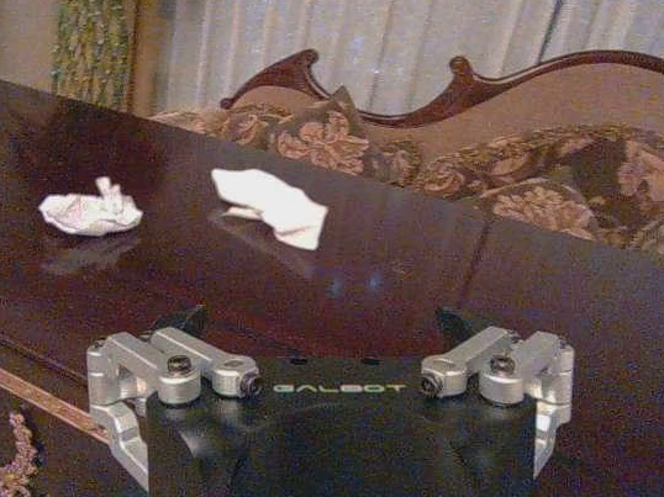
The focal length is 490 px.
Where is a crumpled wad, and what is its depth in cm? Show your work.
Pixel: (90, 212)
Edge pixels: (53, 225), (131, 197)
Size in the image = √((131 − 53)² + (225 − 197)²) = 83 px
Actual size ≈ 6.0 cm
Depth = focal length × actual size / size in the image = 490 × 6.0 / 83 = 35.4 cm
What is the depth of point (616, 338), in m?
0.344
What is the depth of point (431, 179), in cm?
155.6
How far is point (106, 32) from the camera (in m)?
2.079
